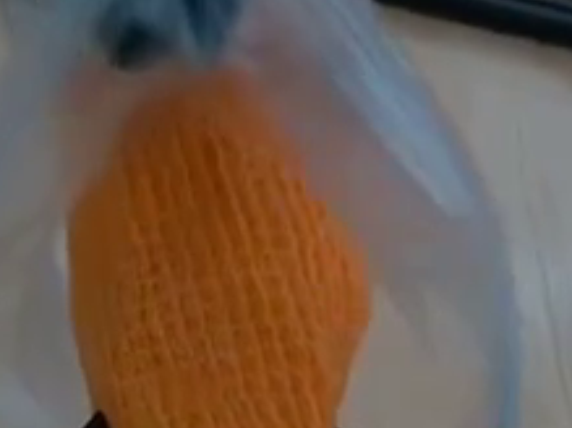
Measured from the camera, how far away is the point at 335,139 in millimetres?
97

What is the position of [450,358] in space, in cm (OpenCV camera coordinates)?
(7.5, 6.9, 41.2)

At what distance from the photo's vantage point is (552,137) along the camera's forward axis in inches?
20.74

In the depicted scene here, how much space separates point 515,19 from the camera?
0.555 metres

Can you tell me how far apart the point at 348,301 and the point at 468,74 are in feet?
1.502

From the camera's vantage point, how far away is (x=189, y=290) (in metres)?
0.084

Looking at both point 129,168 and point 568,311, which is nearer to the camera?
point 129,168

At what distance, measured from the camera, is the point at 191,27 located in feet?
0.247

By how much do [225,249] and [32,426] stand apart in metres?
0.256

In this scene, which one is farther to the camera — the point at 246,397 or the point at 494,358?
the point at 494,358

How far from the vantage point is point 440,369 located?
407 mm

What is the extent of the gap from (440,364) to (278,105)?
1.108 ft

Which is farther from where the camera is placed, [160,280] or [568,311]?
[568,311]

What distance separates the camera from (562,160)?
1.708 feet

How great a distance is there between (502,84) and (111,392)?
1.575ft

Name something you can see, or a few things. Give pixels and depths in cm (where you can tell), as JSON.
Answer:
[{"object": "orange bandage", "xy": [218, 322], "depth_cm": 8.3}, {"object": "clear plastic bag", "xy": [434, 217]}]

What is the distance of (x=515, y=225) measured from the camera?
478 millimetres

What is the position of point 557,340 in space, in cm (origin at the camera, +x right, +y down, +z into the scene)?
(13.2, 6.4, 44.7)
